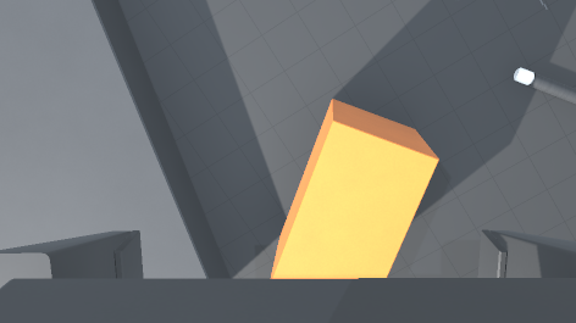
Prompt: Measure how far the box at (x=44, y=110) and the block at (x=354, y=198) are from each other. I need it in cm.
Response: 16.1cm

Prompt: Measure how far point (x=43, y=128) and point (x=553, y=217) are from each other. I need it in cm.
Response: 28.1cm

Prompt: Measure how far point (x=455, y=166) and point (x=95, y=53) are from each other. I need it in cm.
Response: 19.9cm

Prompt: Measure how far point (x=120, y=26) and point (x=53, y=167) are from each other. I need it in cm.
Response: 8.1cm

Prompt: Estimate the camera's range to the block at (x=354, y=198). I need it in cm.
Response: 24.4cm

Prompt: how far away is the box at (x=44, y=110) from the camera in this shot
I need it in cm.
Response: 28.1cm

